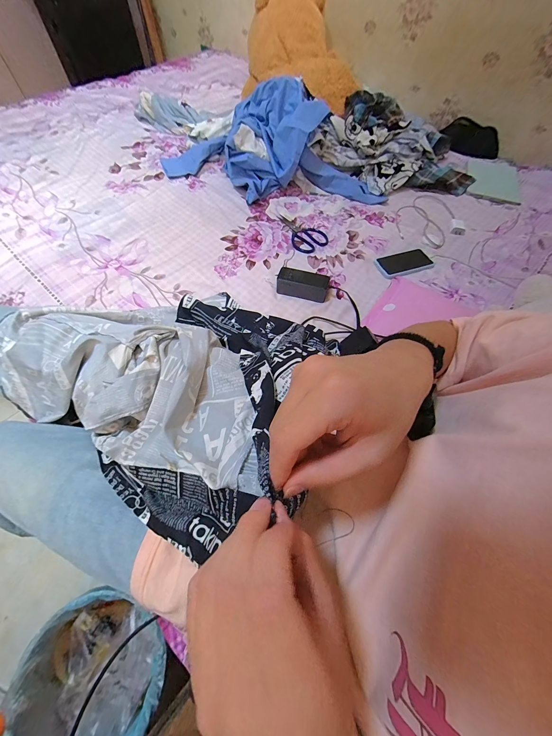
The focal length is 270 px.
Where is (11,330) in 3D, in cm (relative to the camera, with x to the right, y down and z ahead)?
(-47.6, -6.7, 48.3)

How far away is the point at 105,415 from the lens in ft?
1.24

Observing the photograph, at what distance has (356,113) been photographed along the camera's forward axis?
96.5cm

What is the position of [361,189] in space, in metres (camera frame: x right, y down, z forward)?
(0.299, -0.627, 0.944)

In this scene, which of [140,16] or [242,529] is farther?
[140,16]

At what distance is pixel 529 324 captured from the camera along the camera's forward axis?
0.29 metres

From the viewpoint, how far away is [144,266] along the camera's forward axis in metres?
0.72

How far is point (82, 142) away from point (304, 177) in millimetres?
832

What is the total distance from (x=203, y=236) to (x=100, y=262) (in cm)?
28.7

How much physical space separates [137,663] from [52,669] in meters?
0.16

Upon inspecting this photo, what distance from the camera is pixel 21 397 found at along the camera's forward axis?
513mm

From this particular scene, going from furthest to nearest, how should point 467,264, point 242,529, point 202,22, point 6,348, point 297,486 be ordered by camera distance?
point 202,22 > point 467,264 > point 6,348 > point 297,486 > point 242,529

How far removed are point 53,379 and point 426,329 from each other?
0.56 m

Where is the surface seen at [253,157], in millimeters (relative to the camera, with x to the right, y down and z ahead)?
(-68, -652, 832)

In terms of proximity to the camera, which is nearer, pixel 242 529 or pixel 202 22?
pixel 242 529

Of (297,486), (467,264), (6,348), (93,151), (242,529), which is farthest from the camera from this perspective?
(93,151)

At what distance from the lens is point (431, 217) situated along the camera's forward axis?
0.91 m

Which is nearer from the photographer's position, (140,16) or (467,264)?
(467,264)

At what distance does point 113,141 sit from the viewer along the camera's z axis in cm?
101.1

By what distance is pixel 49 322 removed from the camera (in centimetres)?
46.4

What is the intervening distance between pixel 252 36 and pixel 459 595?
1.66m

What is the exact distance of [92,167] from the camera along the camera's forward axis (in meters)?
0.93

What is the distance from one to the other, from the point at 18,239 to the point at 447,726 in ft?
3.70
